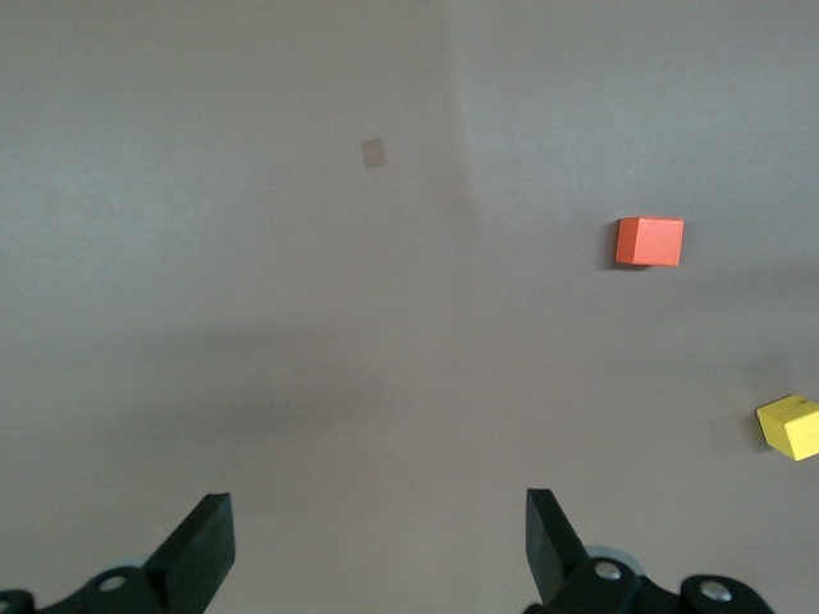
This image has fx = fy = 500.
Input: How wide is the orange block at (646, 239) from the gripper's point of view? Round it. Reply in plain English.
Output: Something like 6cm.
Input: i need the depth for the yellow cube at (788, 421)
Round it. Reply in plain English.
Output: About 55cm.
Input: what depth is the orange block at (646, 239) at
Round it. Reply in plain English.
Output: 51cm, roughly.
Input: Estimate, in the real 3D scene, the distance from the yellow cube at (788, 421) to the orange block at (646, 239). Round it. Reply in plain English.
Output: ~27cm
